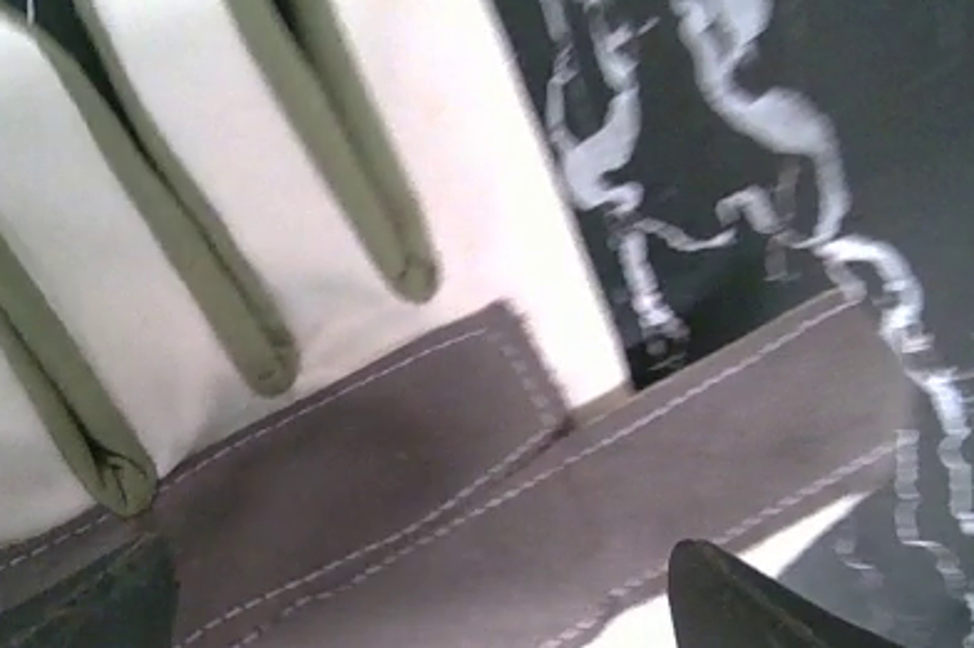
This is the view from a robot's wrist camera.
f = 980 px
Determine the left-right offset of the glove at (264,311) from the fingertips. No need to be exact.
For the glove at (264,311): 3 cm to the left.

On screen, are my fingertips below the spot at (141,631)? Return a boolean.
False.

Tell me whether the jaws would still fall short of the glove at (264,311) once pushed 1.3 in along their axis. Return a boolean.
true

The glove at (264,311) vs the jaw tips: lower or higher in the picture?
In the picture, the glove at (264,311) appears higher than the jaw tips.

